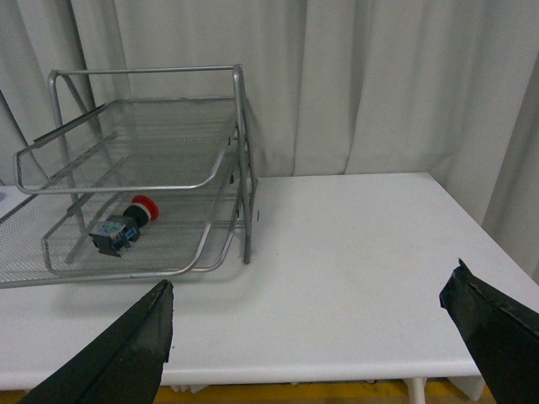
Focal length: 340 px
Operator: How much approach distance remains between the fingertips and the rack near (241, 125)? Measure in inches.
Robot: About 15.1 inches.
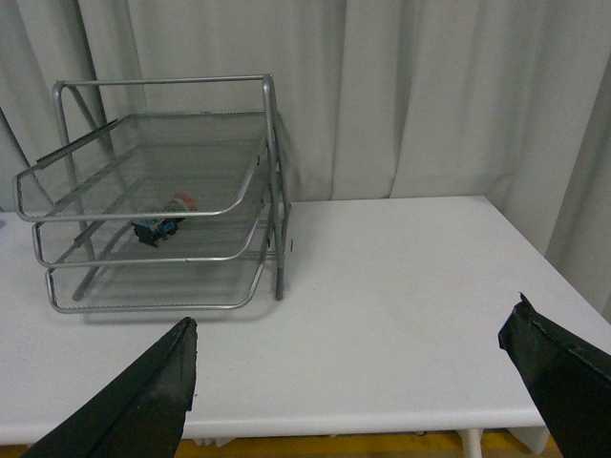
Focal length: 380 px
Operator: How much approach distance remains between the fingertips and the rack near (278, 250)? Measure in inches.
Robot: About 14.3 inches.
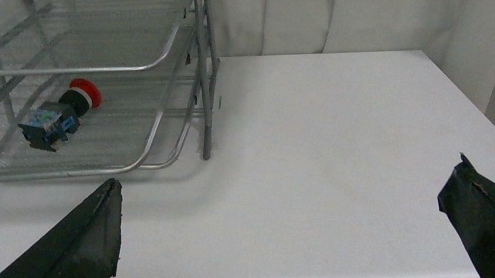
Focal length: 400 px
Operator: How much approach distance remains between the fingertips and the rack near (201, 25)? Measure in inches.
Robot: About 15.3 inches.
